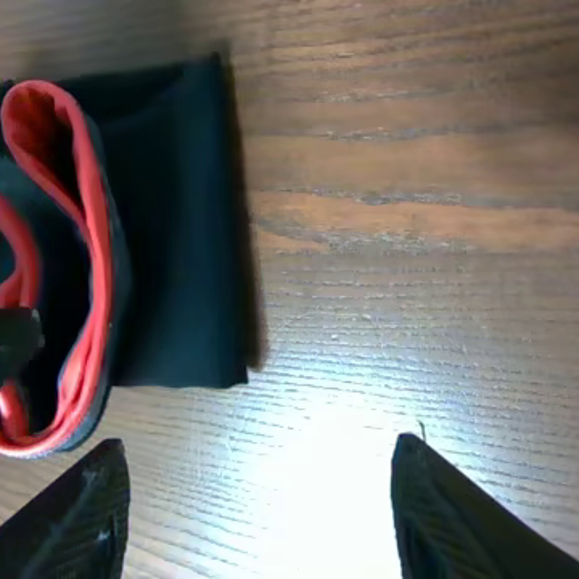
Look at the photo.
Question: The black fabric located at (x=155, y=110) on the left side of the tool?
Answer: Yep.

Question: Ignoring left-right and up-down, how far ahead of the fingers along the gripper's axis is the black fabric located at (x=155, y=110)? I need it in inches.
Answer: 7.6

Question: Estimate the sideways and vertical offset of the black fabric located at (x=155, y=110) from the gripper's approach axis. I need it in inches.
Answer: 2.0 left and 1.7 up

